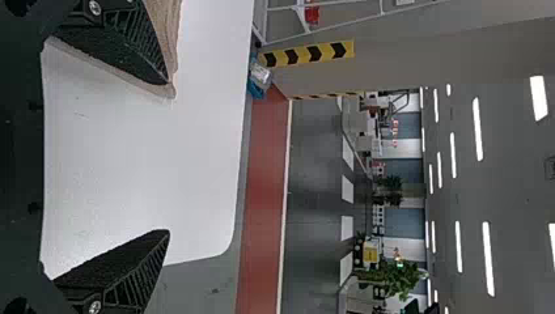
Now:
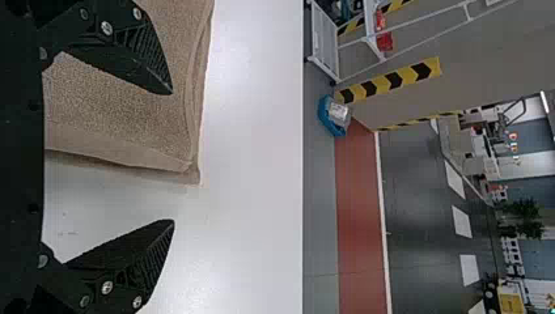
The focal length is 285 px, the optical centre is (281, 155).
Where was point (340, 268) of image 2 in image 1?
[245, 219]
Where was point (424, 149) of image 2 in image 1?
[328, 123]
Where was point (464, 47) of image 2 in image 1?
[374, 37]
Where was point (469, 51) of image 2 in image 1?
[377, 41]
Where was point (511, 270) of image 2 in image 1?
[375, 230]
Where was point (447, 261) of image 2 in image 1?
[331, 220]
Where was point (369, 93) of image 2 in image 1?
[291, 61]
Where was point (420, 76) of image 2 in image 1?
[337, 54]
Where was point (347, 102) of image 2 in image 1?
[269, 66]
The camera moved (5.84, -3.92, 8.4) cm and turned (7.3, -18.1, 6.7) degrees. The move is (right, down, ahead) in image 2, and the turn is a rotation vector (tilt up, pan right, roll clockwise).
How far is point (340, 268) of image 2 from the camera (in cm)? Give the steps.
In image 1: (245, 219)
Lens distortion: small
Without the rotation = (245, 219) rotated by (-7.3, 18.1, -6.7) degrees = (347, 259)
Shift in y = 259 - 268 = -9 px, too small to triangulate
Estimated depth ≈ 197.3 cm
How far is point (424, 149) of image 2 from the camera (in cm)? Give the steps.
In image 1: (328, 123)
Lens distortion: small
Without the rotation = (328, 123) rotated by (-7.3, 18.1, -6.7) degrees = (426, 147)
Shift in x = 426 - 424 = 2 px, too small to triangulate
Estimated depth ≈ 471.0 cm
